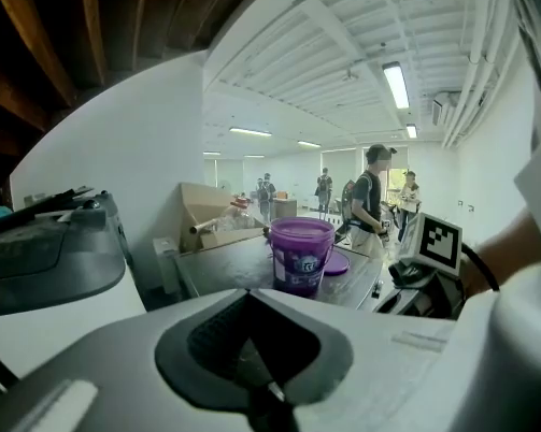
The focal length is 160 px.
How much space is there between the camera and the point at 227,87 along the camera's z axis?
1.92 m

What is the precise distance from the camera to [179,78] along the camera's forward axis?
1.05m

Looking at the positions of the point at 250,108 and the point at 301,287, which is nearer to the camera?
the point at 301,287

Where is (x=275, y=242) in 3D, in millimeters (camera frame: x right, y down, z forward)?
(13, 63, 389)

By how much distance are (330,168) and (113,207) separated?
18.718ft

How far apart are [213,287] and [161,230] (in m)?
1.19

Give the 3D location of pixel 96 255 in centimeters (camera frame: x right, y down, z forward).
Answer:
(-28.2, 7.0, 17.4)

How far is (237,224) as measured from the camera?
109.5 cm

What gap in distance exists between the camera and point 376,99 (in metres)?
2.27

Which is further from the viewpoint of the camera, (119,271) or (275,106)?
(275,106)

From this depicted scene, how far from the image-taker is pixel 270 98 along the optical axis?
2487 mm

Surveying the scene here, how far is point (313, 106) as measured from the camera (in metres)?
2.90

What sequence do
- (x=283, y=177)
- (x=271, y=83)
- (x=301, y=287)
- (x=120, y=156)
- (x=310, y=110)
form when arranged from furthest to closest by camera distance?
(x=283, y=177)
(x=310, y=110)
(x=271, y=83)
(x=120, y=156)
(x=301, y=287)

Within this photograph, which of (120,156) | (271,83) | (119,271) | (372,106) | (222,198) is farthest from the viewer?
(372,106)

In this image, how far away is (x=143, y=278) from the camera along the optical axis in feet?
3.87

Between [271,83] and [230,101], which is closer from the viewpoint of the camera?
[271,83]

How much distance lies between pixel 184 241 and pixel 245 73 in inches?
87.75

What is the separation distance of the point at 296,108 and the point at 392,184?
4.12 m

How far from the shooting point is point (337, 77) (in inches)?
72.02

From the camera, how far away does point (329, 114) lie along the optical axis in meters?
3.24

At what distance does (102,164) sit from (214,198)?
3.291ft

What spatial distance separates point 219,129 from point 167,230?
3.35m

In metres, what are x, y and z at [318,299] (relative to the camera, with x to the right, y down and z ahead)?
(0.121, 0.202, 0.374)
